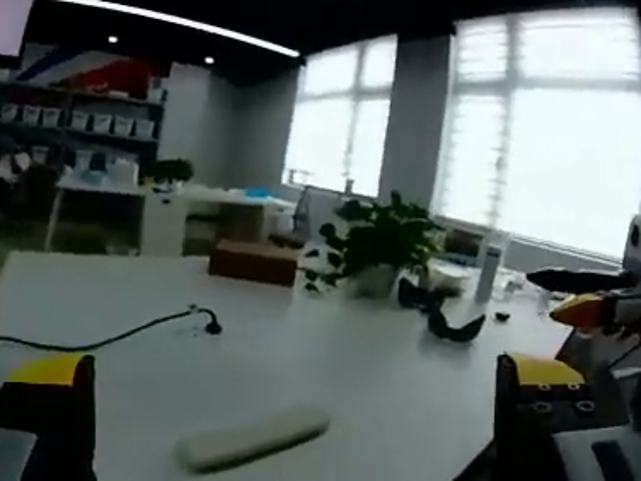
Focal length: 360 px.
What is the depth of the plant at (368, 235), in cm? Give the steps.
True size ≈ 23.0 cm
Endpoints: (362, 201), (374, 265)
Size in the image = √((374 - 362)² + (265 - 201)²) = 65 px
Distance = focal length · true size / size in the image = 360 · 23.0 / 65 = 127.4 cm
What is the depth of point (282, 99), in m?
5.355
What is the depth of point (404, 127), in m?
3.266
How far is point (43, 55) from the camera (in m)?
4.443
